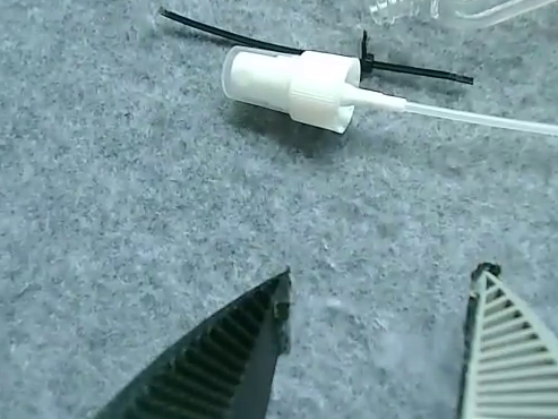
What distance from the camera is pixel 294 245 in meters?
0.16

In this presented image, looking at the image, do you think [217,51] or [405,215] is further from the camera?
[217,51]

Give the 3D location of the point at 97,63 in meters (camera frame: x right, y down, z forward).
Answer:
(-0.065, -0.052, 0.187)

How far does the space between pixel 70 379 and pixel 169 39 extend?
0.390 feet

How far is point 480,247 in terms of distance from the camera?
0.495 feet

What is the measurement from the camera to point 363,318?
6.02 inches

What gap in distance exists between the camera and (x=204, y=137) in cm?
17.5

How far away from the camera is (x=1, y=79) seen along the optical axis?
0.19 m

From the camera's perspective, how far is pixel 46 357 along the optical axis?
0.554ft

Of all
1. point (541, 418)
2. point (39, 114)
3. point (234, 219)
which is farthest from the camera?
point (39, 114)

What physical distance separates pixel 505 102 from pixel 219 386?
0.405ft

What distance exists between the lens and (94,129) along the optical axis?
0.599 feet

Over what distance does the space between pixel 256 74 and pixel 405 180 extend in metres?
0.06

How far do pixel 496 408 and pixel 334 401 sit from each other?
2.96 inches

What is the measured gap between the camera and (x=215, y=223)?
168 millimetres

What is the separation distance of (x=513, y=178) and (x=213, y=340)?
0.10 metres

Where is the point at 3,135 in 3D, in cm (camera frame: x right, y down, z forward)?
(-9.8, -2.6, 18.8)

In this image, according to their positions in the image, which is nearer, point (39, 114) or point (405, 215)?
point (405, 215)

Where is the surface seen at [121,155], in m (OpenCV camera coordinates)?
(-0.054, -0.018, 0.179)

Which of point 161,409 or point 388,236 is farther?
point 388,236

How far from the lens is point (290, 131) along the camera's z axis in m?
0.17

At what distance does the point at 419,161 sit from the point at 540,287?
51mm

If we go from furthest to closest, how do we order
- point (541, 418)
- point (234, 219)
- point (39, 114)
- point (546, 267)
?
point (39, 114)
point (234, 219)
point (546, 267)
point (541, 418)
